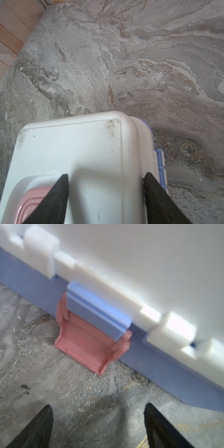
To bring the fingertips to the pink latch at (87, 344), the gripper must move 1 centimeter to the left, 4 centimeters up and 2 centimeters forward.
